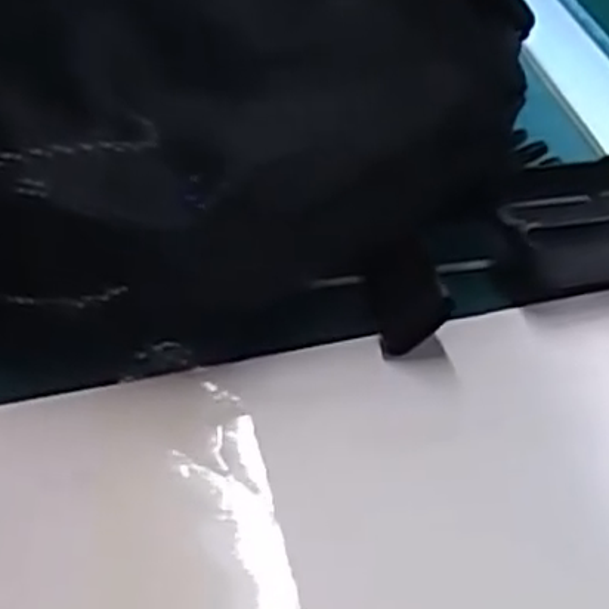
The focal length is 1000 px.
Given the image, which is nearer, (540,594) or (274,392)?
(540,594)

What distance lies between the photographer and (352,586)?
0.29 m

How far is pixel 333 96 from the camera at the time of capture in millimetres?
342

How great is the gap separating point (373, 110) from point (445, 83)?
42mm

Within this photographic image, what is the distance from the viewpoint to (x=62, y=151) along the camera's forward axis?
31.4 cm

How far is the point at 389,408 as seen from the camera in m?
0.32

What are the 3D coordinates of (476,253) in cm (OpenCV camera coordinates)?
(6.5, -1.9, 37.4)

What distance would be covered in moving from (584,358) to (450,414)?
53mm

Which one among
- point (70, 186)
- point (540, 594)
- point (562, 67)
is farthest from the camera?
point (562, 67)

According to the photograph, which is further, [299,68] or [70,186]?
[299,68]

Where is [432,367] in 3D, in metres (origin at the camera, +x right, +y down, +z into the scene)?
(0.043, 0.021, 0.334)

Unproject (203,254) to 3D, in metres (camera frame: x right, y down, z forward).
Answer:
(-0.032, -0.016, 0.322)

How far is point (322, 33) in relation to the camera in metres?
0.34

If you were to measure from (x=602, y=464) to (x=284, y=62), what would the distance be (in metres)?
0.17

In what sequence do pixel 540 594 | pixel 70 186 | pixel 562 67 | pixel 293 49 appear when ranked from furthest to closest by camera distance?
pixel 562 67 → pixel 293 49 → pixel 70 186 → pixel 540 594

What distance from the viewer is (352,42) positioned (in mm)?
348

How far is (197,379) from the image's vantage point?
0.33m

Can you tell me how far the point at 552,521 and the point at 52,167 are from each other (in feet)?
0.60

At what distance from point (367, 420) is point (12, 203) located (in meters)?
0.13

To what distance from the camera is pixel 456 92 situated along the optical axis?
14.92 inches

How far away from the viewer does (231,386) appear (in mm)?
328

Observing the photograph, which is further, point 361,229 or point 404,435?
point 361,229

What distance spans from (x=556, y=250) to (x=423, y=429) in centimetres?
9.6
